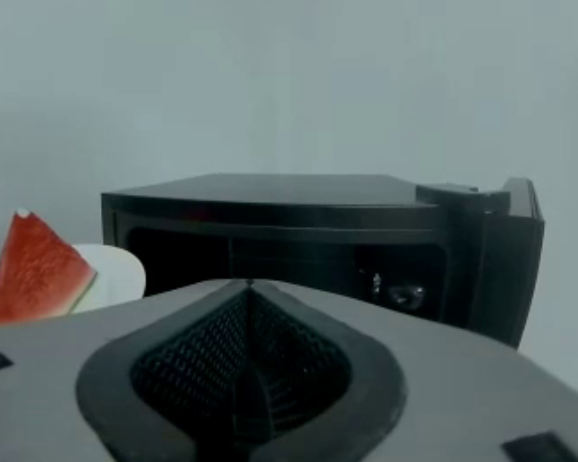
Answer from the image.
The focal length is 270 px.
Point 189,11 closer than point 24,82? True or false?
False.

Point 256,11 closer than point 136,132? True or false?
False.

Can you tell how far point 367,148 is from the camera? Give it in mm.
723 mm from the camera.

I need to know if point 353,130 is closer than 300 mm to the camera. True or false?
False.

